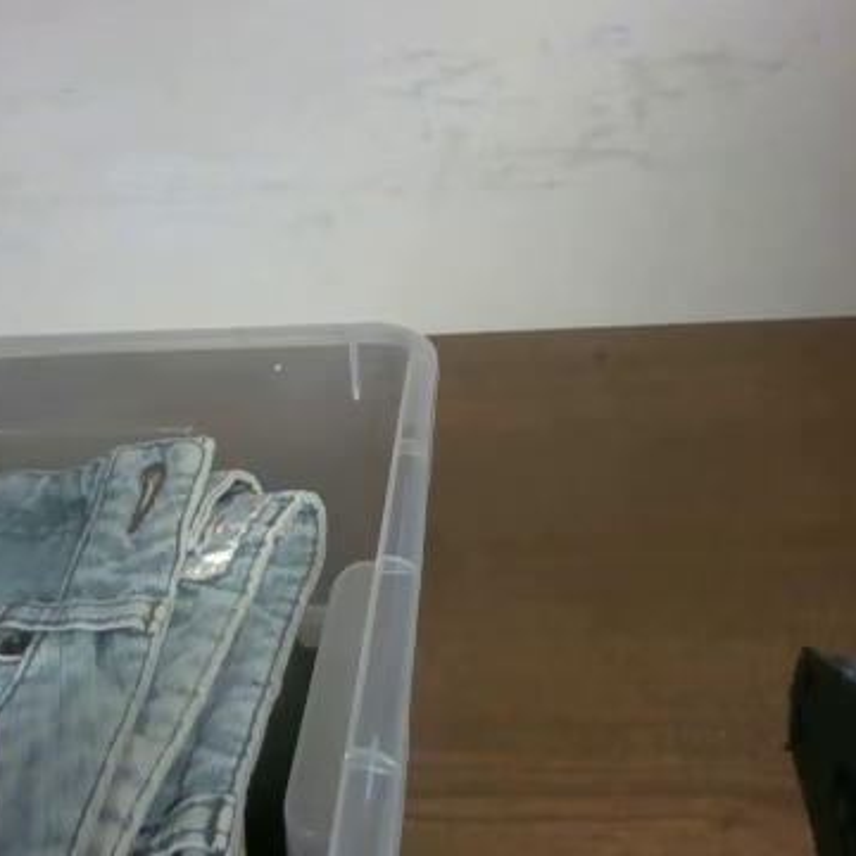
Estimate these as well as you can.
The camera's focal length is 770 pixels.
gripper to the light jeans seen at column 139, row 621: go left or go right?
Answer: left
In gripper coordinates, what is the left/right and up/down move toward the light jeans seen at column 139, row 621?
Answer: left 6.2 cm / down 7.0 cm
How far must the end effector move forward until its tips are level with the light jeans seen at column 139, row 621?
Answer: 10.3 cm
